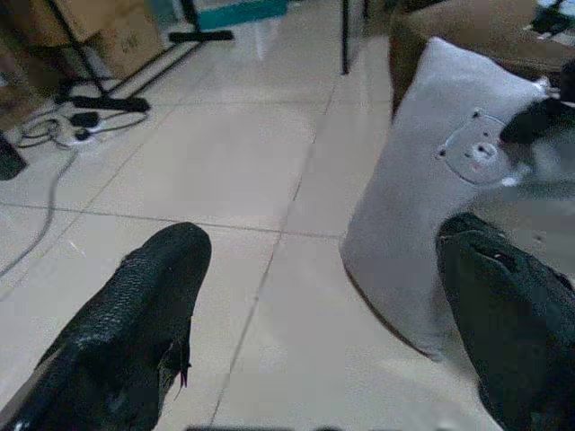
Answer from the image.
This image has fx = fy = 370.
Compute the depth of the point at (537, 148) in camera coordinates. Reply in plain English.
The distance between the lens and the point at (537, 148) is 37.6 cm.
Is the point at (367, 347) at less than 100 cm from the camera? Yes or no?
Yes
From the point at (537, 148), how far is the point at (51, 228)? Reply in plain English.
The real-world distance between the point at (537, 148) and the point at (51, 228) is approximately 104.2 cm.
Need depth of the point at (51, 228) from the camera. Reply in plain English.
The camera sees the point at (51, 228) at a depth of 94.3 cm.
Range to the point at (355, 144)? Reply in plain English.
From where the picture was taken, the point at (355, 144) is about 98.5 cm away.
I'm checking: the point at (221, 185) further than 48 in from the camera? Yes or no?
No
